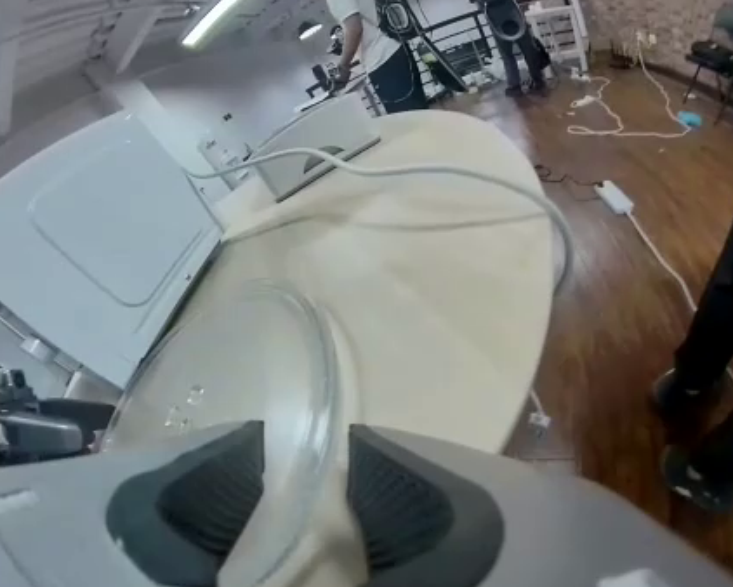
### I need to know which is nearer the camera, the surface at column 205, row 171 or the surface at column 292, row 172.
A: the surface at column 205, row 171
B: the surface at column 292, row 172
B

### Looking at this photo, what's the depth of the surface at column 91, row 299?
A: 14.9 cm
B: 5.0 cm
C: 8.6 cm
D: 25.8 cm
A

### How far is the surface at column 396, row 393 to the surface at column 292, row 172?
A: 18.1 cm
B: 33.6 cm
B

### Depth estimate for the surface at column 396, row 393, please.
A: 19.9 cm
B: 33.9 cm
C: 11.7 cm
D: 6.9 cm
C

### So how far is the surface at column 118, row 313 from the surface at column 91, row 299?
2.9 cm

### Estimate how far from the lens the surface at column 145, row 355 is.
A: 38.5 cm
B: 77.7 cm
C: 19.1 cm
C

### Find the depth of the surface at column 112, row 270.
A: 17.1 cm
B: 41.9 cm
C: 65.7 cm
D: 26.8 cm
A

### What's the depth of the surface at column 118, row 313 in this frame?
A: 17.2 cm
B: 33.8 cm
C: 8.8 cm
A

